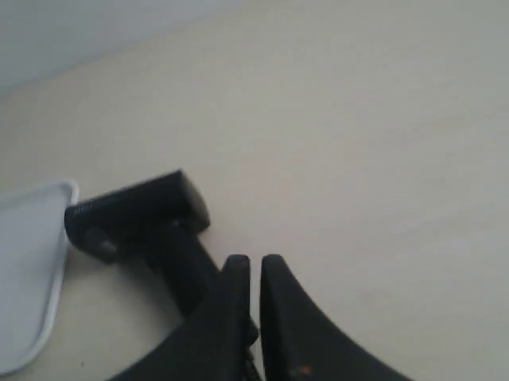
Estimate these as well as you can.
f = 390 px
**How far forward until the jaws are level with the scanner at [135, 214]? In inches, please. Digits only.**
6.5

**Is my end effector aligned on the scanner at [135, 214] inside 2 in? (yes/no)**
no

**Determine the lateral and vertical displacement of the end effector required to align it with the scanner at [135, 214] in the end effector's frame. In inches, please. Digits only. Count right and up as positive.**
-3.5, -2.2

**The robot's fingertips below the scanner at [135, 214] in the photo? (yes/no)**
yes

